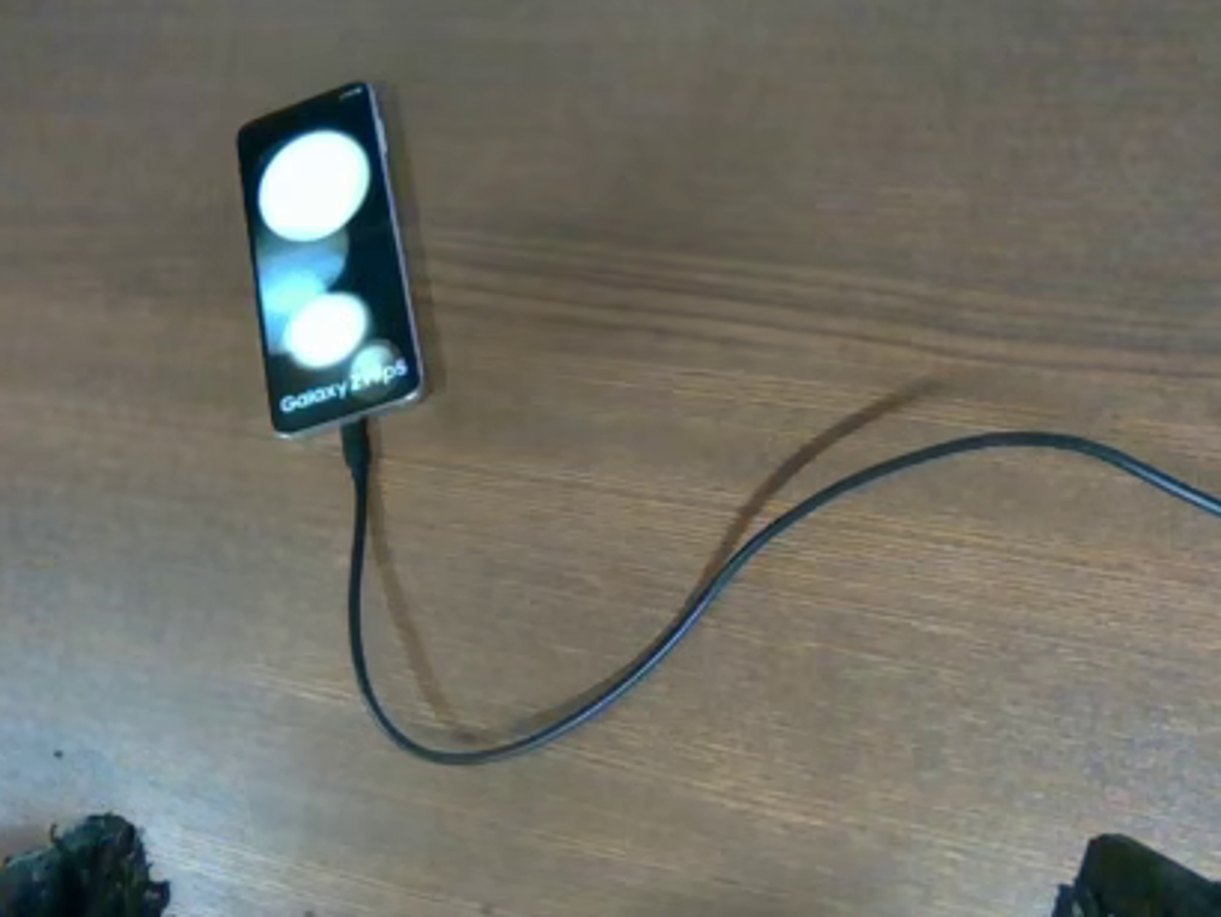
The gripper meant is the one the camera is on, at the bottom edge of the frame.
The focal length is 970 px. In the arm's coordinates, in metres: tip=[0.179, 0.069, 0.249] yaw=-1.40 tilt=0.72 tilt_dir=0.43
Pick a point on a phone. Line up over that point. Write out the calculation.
Phone: at (343, 364)
Going straight down, the gripper lands at: (776, 805)
Gap right in the picture ≈ -0.178 m
Gap up in the picture ≈ 0.180 m
Picture right, in the arm's axes = (cos(yaw), sin(yaw)) = (cos(-1.40), sin(-1.40)) = (0.170, -0.985)
Picture up, in the arm's axes = (-sin(yaw), cos(yaw)) = (0.985, 0.170)
Move = gap right × picture right + gap up × picture up = -0.178 × (0.170, -0.985) + 0.180 × (0.985, 0.170) = (0.147, 0.206) m
New position = tip + move = (0.179, 0.069) + (0.147, 0.206) = (0.326, 0.275) m
Length of the move = √(0.147² + 0.206²) = 0.253 m
Lined up to begin with (within 0.02 m)? 0.253 ≥ 0.02, so no
